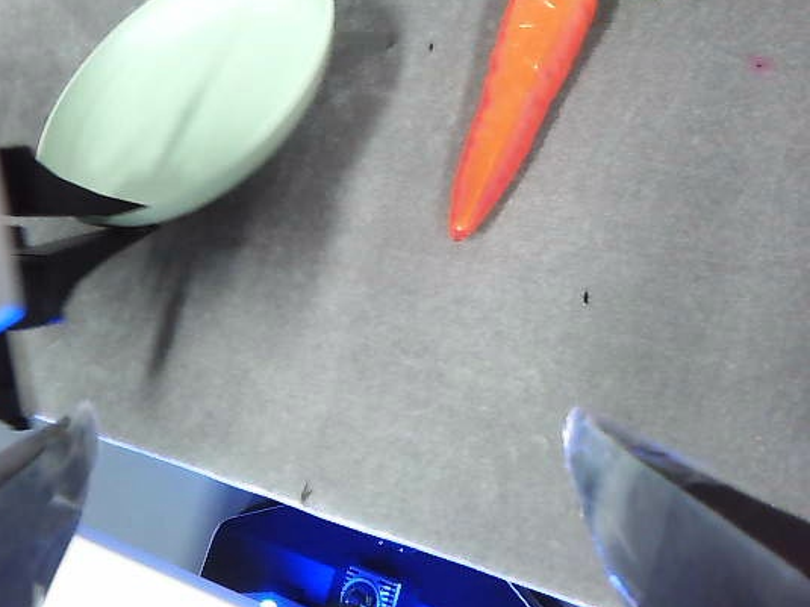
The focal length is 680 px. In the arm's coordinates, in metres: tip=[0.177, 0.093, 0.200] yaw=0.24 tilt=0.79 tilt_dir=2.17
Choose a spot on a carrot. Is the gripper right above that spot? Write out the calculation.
Carrot: at (523, 85)
Where the gripper would land: (475, 496)
Gap right in the picture ≈ 0.039 m
Gap up in the picture ≈ 0.182 m
Picture right, in the arm's axes = (cos(yaw), sin(yaw)) = (cos(0.24), sin(0.24)) = (0.971, 0.238)
Picture up, in the arm's axes = (-sin(yaw), cos(yaw)) = (-0.238, 0.971)
Move = gap right * picture right + gap up * picture up = 0.039 * (0.971, 0.238) + 0.182 * (-0.238, 0.971) = (-0.005, 0.186) m
Goal = tip + move = (0.177, 0.093) + (-0.005, 0.186) = (0.172, 0.279) m
Distance to move = sqrt((-0.005)^2 + 0.186^2) = 0.186 m
Lined up (within 0.02 m)? 0.186 >= 0.02, so no
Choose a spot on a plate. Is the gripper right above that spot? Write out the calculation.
Plate: at (197, 79)
Where the gripper would land: (475, 496)
Gap right in the picture ≈ -0.146 m
Gap up in the picture ≈ 0.242 m
Picture right, in the arm's axes = (cos(yaw), sin(yaw)) = (cos(0.24), sin(0.24)) = (0.971, 0.238)
Picture up, in the arm's axes = (-sin(yaw), cos(yaw)) = (-0.238, 0.971)
Move = gap right * picture right + gap up * picture up = -0.146 * (0.971, 0.238) + 0.242 * (-0.238, 0.971) = (-0.199, 0.200) m
Goal = tip + move = (0.177, 0.093) + (-0.199, 0.200) = (-0.022, 0.293) m
Distance to move = sqrt((-0.199)^2 + 0.200^2) = 0.282 m
Lined up (within 0.02 m)? 0.282 >= 0.02, so no
